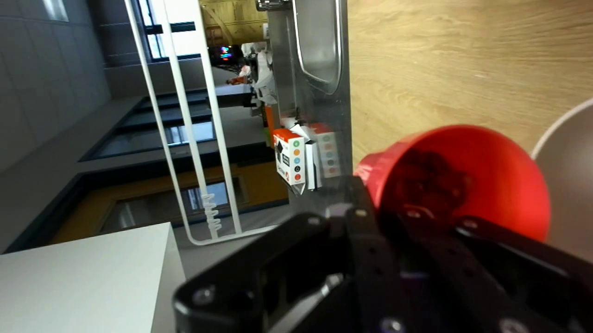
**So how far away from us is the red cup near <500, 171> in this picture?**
16.8 centimetres

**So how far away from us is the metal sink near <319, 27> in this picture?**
77.4 centimetres

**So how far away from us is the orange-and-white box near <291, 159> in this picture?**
110.7 centimetres

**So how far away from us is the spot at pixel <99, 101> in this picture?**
459.8 centimetres

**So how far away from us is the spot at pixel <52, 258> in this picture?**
113.0 centimetres

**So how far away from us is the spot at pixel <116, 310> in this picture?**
90.9 centimetres

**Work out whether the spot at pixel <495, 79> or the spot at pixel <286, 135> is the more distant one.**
the spot at pixel <286, 135>

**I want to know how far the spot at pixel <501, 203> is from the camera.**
17.0 centimetres

